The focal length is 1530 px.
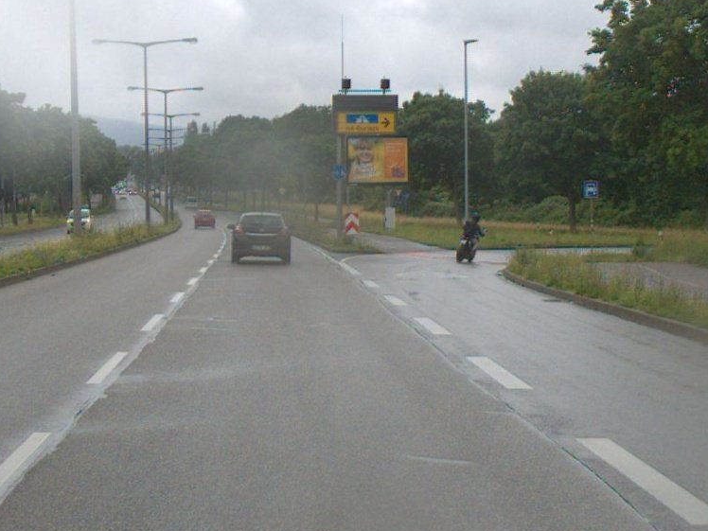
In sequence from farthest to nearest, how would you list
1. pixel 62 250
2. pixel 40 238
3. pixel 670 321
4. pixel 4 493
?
1. pixel 62 250
2. pixel 40 238
3. pixel 670 321
4. pixel 4 493

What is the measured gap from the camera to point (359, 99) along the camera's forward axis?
56943mm

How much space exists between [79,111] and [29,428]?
38.4 m

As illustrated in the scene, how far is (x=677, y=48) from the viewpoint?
5953 centimetres

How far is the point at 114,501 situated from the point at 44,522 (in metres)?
0.57

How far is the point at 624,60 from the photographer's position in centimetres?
6203

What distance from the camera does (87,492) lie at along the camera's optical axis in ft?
26.1

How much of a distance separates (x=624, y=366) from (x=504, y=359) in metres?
1.18

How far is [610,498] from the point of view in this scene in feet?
26.9

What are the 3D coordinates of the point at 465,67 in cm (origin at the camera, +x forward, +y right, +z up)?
(6793, 492, 840)

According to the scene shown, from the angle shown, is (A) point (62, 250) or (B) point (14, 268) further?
(A) point (62, 250)

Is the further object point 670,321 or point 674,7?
point 674,7

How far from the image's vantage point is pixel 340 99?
57098mm

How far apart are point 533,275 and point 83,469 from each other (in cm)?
2497

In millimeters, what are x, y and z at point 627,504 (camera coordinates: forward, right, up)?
(8009, 1410, -1174)

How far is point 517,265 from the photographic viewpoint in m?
37.4

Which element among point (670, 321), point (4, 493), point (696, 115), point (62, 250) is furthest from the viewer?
point (696, 115)

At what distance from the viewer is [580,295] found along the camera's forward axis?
27.2 metres

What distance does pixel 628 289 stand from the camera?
81.8ft

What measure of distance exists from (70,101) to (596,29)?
24.4 meters

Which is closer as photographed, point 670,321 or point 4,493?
point 4,493

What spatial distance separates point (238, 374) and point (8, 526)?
6.58m

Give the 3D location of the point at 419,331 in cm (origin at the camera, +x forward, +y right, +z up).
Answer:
(1868, 80, -77)
